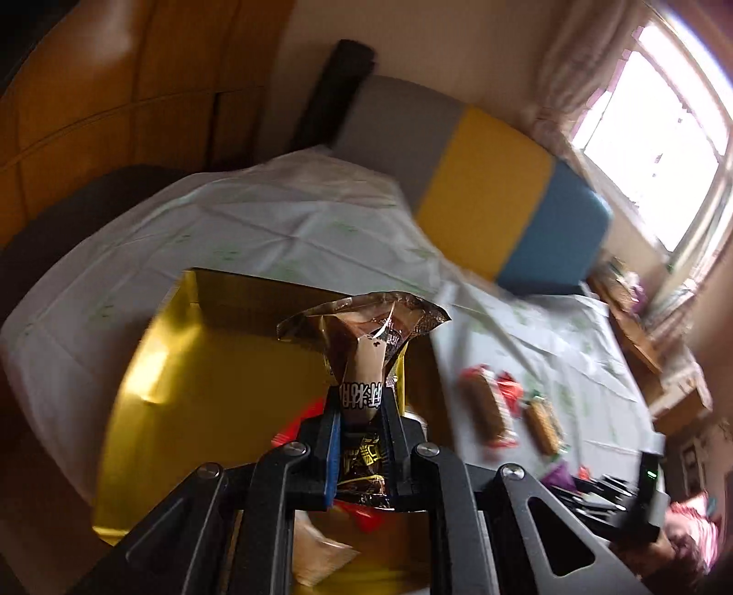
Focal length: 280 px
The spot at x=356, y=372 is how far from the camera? 10.5 cm
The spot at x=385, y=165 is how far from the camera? 86.8 cm
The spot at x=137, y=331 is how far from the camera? 24.0 cm
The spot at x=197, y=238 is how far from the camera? 36.0 cm
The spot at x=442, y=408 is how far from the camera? 24.4 cm
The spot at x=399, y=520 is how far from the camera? 20.1 cm
